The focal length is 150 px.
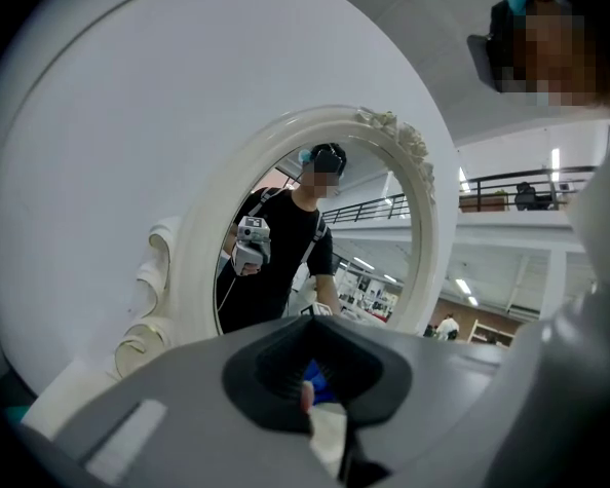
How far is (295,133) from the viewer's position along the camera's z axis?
7.54 inches

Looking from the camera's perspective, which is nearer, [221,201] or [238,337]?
[238,337]

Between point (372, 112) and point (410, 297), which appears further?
point (410, 297)

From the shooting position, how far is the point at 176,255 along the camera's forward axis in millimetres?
153

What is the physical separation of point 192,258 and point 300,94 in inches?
11.54

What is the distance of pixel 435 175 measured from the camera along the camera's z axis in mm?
405

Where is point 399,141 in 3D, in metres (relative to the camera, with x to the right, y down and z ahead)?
(0.206, -0.223, 0.265)

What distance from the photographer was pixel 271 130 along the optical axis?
179mm

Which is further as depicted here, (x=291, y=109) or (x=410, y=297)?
(x=410, y=297)

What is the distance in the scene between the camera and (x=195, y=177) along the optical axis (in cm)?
16.9

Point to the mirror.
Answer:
[284,285]

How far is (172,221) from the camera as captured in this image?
16.1 cm

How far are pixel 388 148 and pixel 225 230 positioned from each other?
0.362 metres

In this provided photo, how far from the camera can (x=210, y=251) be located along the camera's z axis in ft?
0.573

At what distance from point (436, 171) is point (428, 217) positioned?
0.804ft

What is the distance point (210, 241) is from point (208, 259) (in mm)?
22

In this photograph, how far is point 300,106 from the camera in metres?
0.191

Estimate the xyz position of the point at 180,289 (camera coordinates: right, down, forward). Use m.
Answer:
(-0.152, 0.056, 0.157)
